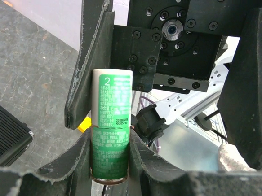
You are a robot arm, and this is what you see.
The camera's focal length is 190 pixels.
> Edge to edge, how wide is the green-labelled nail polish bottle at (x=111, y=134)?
Approx. 2.1cm
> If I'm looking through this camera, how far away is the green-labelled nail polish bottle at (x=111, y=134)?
Approx. 10.3cm
